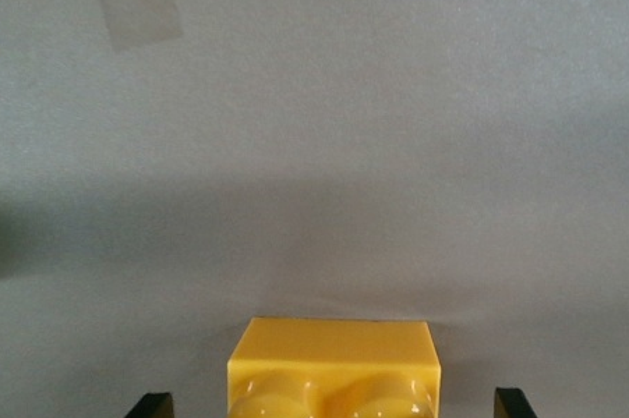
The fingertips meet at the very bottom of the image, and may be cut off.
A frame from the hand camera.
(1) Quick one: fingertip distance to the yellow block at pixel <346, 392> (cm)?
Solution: 1.0 centimeters.
